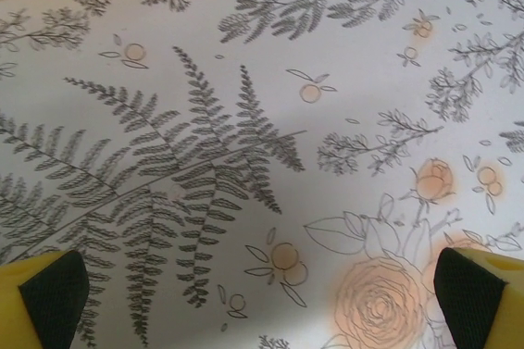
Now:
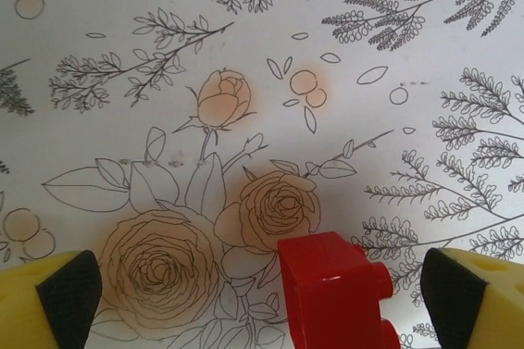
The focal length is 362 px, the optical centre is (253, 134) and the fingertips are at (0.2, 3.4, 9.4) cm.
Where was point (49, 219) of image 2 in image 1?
[305, 254]
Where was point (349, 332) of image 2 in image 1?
out of view
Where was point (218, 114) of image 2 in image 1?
[429, 190]
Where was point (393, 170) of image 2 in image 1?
out of view
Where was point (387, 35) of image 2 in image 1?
out of view
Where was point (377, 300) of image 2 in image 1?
out of view
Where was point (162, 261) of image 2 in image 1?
[383, 299]
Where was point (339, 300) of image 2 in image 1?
out of view
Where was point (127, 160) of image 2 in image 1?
[365, 216]
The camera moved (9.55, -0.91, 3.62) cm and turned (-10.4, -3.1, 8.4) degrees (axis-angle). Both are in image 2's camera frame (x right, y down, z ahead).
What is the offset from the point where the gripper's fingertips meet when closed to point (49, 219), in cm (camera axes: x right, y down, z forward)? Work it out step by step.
Same point in image 1: (305, 254)
Lens distortion: small
Without the rotation = (305, 254) rotated by (10.4, 3.1, -8.4) degrees = (334, 176)
Parallax in x = 334 − 49 = 285 px
Pixels from centre = 334 − 253 = 81 px
Depth = (focal length × move right − pixels from centre × move ahead) / parallax = (362 × 9.55 − 81 × 3.62) / 285 = (3457.1 − 293.22) / 285 = 3163.88 / 285 = 11.1 cm
Right of the camera = (x − centre x) × depth / focal length = (49 − 253) × 11.1 / 362 = -6.3 cm
Down from the camera = (y − centre y) × depth / focal length = (219 − 134) × 11.1 / 362 = 2.6 cm
Offset = (right, down, depth) − fingertips = (-6.3, 2.6, 11.1) − (0.2, 3.4, 9.4) = (-6.5, -0.8, 1.7) cm
Between the fingers? no
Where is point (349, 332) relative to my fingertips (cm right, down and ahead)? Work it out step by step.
Same point in image 1: out of view, so can't triangulate
Depth by eye ≈ 8.5 cm
Right of the camera = (x − centre x) × depth / focal length = (349 − 253) × 8.5 / 362 = 2.3 cm
Down from the camera = (y − centre y) × depth / focal length = (332 − 134) × 8.5 / 362 = 4.6 cm
Offset = (right, down, depth) − fingertips = (2.3, 4.6, 8.5) − (0.2, 3.4, 9.4) = (2.1, 1.2, -0.9) cm
Between the fingers? maybe
